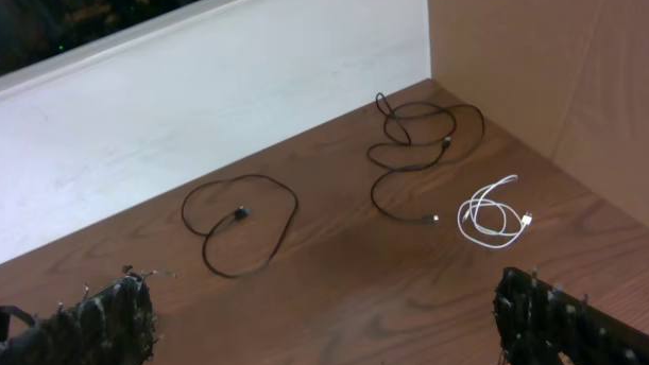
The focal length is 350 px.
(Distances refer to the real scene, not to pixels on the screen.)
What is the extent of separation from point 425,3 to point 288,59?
1.201ft

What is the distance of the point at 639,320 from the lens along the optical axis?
1.604ft

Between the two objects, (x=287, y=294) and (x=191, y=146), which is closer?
(x=287, y=294)

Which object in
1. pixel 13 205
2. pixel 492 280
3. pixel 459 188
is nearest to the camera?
pixel 492 280

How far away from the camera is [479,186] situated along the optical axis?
699mm

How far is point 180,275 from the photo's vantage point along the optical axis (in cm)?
70.8

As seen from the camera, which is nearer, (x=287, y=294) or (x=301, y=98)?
(x=287, y=294)

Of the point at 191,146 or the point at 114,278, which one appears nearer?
the point at 114,278

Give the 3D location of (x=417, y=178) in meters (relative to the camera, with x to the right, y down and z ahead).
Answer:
(0.201, -0.008, 0.747)

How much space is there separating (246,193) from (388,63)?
1.635 ft

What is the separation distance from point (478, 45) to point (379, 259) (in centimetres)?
50.4

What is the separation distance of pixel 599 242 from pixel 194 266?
740 millimetres

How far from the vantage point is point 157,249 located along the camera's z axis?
76.9cm

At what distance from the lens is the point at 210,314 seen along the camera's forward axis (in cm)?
63.3

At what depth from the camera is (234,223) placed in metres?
0.773

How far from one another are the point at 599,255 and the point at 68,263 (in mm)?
1078

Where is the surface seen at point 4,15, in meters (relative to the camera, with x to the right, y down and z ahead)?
(-0.572, -0.299, 0.595)

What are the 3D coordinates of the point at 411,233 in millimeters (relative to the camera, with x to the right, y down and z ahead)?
(164, 97, 658)

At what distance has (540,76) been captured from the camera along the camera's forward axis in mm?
628

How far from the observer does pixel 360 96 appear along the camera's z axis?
3.078ft

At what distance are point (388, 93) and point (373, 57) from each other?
0.126 meters

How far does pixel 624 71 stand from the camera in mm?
491

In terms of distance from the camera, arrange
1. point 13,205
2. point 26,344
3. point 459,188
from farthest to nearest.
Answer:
point 13,205 → point 459,188 → point 26,344
